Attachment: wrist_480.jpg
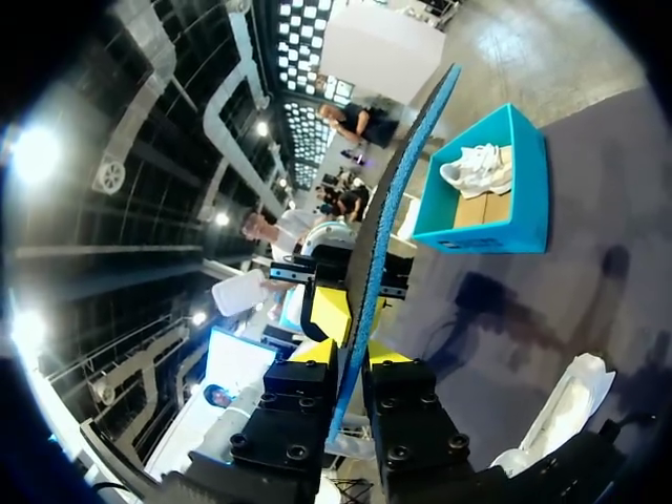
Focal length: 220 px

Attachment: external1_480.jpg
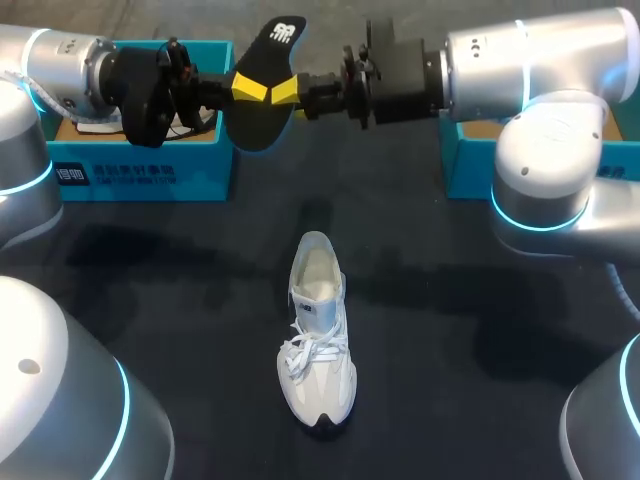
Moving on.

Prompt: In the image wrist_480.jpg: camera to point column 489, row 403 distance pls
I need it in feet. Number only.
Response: 1.0

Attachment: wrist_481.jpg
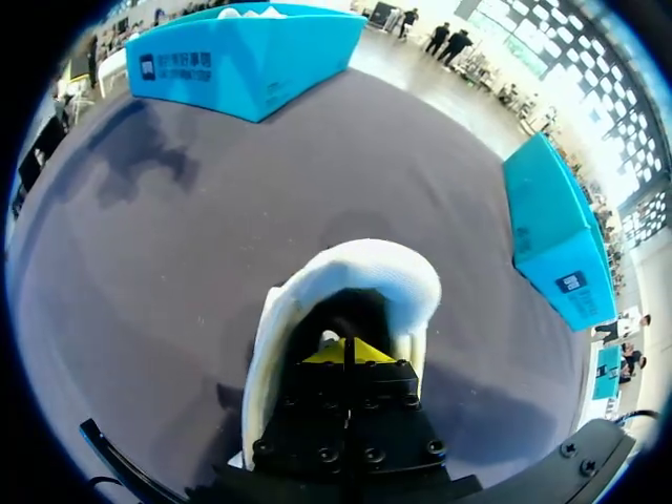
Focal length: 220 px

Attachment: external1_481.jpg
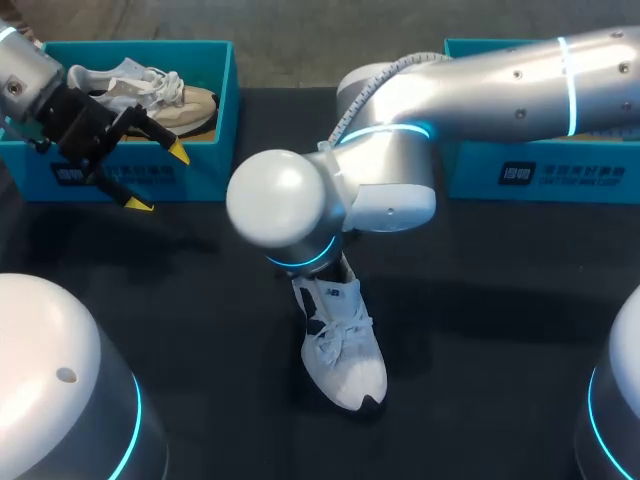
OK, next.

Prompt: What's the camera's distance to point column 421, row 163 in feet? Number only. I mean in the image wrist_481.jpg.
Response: 0.9

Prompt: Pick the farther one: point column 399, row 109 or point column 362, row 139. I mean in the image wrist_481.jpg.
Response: point column 399, row 109

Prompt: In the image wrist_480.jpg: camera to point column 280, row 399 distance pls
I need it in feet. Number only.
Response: 0.2

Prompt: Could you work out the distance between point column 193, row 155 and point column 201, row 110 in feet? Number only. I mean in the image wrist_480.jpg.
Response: 3.6

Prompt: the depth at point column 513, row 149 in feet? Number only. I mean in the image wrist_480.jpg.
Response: 0.9

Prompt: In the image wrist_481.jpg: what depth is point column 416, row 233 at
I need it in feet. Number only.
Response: 0.7

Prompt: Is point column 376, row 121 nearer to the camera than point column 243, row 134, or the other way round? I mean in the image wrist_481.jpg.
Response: point column 243, row 134

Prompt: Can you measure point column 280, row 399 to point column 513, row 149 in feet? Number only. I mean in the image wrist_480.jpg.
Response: 1.5

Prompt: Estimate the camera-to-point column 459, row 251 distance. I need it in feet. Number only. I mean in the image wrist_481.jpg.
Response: 0.8

